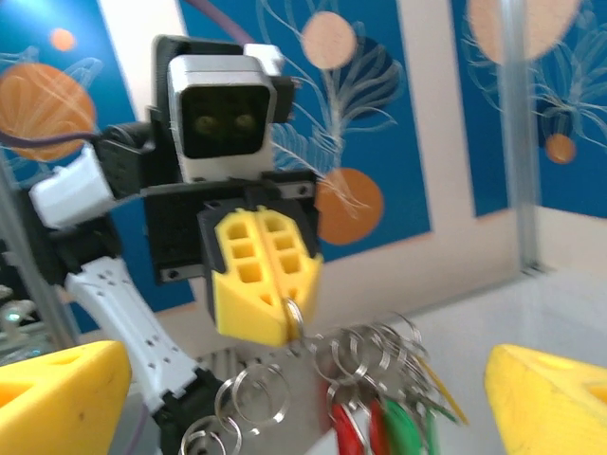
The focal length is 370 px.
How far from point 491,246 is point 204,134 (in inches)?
34.74

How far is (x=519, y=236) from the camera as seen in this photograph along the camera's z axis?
88.9cm

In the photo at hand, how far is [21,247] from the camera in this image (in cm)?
64.4

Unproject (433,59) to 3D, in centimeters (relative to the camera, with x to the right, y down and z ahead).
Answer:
(26.9, -34.2, 75.2)

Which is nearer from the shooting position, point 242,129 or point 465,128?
point 242,129

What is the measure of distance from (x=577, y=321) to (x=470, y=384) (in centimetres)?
24.5

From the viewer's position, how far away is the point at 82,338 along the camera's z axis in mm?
728

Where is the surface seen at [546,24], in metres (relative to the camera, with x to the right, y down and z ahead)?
(0.468, -0.389, 0.705)

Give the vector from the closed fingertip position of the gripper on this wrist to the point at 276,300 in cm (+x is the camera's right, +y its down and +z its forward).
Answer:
(-1.2, -0.4, 5.9)

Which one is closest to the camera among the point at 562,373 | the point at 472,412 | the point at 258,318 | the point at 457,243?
the point at 562,373

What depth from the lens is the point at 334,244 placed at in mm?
797

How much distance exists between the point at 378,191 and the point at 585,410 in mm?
747

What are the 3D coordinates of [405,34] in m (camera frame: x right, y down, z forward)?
(0.205, -0.381, 0.730)

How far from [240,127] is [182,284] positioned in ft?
2.055

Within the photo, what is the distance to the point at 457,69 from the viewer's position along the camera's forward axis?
0.767 metres

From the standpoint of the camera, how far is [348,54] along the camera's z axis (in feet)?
2.348

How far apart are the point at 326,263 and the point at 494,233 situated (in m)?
0.419

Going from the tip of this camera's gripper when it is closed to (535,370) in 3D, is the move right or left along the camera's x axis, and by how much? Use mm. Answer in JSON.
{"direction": "right", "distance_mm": 47}

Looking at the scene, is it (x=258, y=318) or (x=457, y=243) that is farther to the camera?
(x=457, y=243)

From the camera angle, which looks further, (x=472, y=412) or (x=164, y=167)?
(x=472, y=412)

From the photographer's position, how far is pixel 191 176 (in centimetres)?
20.2

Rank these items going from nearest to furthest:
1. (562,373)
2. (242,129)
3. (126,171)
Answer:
1. (562,373)
2. (242,129)
3. (126,171)

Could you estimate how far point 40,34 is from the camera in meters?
0.610

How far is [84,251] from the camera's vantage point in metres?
0.462

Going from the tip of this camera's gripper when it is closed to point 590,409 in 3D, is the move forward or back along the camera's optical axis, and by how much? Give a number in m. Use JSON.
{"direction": "back", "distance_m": 0.032}

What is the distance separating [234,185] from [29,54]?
64.5 centimetres

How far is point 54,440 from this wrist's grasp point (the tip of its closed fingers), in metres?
0.054
